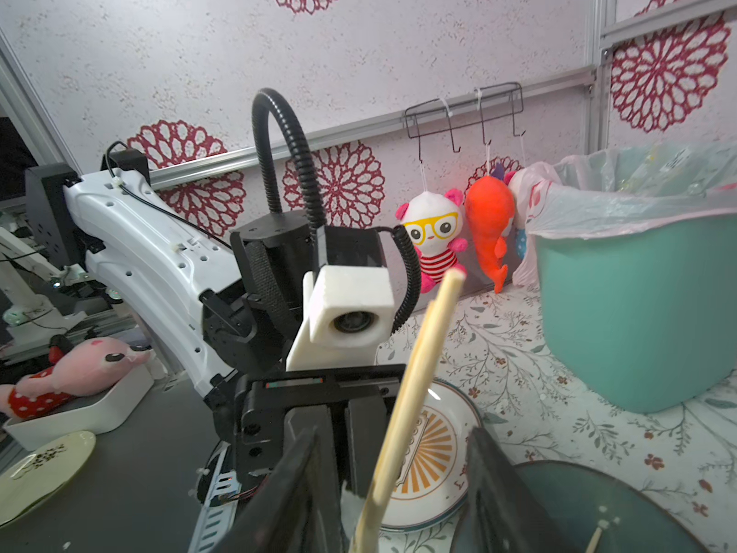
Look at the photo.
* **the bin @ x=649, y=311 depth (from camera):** 28.9 cm.
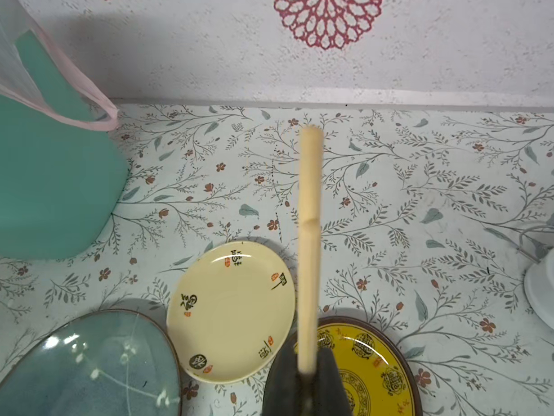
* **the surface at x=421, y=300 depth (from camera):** 34.3 cm.
